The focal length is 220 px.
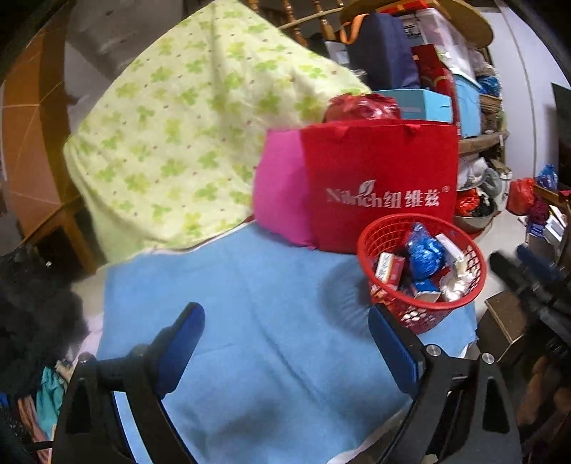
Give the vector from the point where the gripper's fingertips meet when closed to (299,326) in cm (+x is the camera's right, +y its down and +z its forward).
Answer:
(2.9, 12.4, 27.6)

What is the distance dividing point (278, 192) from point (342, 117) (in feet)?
0.950

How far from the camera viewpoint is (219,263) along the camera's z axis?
685 mm

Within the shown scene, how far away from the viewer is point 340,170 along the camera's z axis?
0.419 m

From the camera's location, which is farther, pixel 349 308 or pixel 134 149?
pixel 134 149

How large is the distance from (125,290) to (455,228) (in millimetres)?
966

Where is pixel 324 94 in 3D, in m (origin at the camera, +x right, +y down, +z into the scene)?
(0.129, -0.496, 0.588)

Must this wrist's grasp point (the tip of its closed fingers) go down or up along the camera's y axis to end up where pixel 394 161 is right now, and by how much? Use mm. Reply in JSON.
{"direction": "up", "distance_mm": 191}

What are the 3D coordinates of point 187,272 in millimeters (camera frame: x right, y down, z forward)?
(-329, 94, 685)

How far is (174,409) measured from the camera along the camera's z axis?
0.919ft

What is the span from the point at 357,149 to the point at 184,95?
38.73 inches

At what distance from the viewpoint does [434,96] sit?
0.462 metres

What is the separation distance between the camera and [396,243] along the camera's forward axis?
16.74 inches

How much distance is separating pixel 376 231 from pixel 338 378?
0.904 feet

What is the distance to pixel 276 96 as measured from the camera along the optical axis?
0.684 meters

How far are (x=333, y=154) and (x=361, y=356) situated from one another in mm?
382

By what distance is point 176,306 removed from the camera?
546 mm

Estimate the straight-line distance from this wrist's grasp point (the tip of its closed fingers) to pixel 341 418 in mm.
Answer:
259

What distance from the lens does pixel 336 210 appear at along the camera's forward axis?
49.3 cm

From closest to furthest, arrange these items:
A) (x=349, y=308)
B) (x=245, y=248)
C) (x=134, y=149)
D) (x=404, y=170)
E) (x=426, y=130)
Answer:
(x=426, y=130), (x=404, y=170), (x=349, y=308), (x=245, y=248), (x=134, y=149)

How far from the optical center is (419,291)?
0.299 m

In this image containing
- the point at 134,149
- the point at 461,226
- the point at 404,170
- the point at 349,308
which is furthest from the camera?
the point at 461,226

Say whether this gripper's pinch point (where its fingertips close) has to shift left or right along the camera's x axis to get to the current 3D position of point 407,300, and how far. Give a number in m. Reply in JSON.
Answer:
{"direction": "right", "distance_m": 0.160}

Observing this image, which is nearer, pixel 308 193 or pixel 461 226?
pixel 308 193

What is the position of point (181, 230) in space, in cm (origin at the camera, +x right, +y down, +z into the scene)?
(-46.7, -6.6, 90.9)

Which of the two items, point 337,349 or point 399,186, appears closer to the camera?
point 337,349

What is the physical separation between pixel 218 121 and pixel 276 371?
107.7cm
